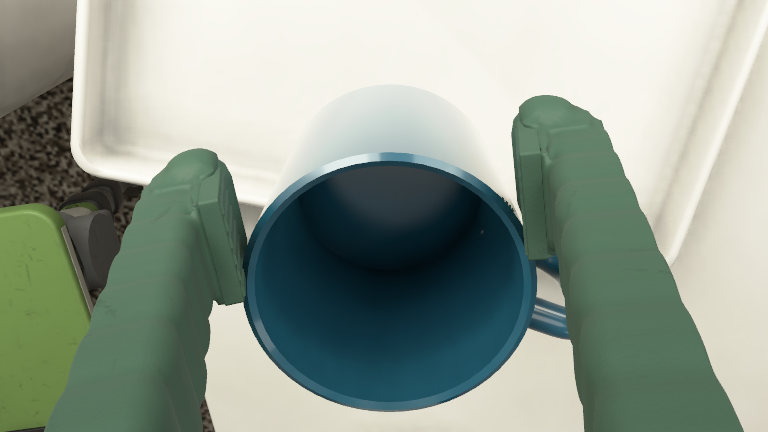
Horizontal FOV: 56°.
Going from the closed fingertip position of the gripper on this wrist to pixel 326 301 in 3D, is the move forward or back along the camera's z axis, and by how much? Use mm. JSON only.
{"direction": "forward", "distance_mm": 46}

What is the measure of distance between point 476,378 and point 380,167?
10.3cm

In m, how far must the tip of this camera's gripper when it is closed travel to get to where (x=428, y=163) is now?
0.034

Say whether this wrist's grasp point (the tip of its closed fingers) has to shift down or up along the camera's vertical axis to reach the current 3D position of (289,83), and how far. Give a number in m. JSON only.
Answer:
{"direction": "up", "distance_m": 0.081}

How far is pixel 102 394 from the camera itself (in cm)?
11.8

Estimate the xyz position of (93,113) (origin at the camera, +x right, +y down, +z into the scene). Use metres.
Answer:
(-0.193, -0.068, 0.483)

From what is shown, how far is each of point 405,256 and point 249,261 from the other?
4.39 inches

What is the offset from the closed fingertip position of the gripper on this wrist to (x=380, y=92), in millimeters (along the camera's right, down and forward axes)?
(1, -37, 41)

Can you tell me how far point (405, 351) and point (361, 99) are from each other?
9.4 centimetres

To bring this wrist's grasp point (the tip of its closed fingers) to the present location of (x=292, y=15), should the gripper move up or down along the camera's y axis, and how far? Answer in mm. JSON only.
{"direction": "up", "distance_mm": 123}

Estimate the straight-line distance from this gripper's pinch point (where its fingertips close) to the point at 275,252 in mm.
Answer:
47

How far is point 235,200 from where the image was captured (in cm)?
22.9

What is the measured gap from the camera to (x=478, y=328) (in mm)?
251

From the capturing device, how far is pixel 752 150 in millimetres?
527

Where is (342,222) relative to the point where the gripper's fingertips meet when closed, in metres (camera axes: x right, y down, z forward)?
(-0.015, 0.012, 0.076)

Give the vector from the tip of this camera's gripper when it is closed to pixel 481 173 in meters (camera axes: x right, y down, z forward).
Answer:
(0.032, -0.003, -0.018)

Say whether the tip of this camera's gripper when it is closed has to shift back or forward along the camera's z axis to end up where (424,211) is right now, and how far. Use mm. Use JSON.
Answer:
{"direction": "forward", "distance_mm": 74}

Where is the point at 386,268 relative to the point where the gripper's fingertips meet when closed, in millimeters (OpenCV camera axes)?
(4, 32, 85)

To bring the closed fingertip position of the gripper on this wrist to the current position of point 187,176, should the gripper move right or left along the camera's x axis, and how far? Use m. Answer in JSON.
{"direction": "left", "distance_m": 0.056}

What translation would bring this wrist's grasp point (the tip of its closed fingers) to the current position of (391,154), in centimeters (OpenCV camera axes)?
(0.5, -0.8, -3.0)
